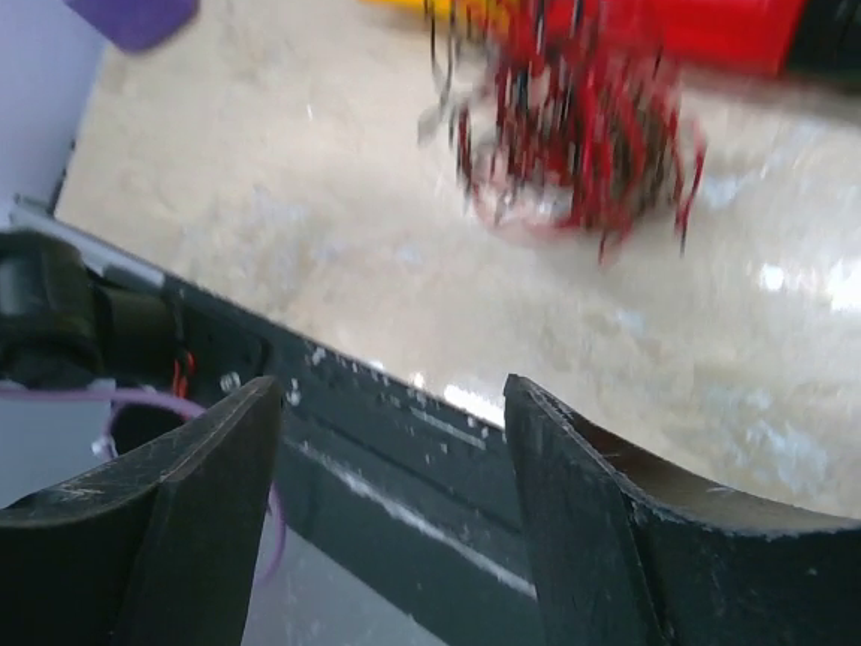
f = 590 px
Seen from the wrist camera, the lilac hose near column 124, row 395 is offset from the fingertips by 19.3 cm left.
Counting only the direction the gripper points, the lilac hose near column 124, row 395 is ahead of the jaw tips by 14.7 cm.
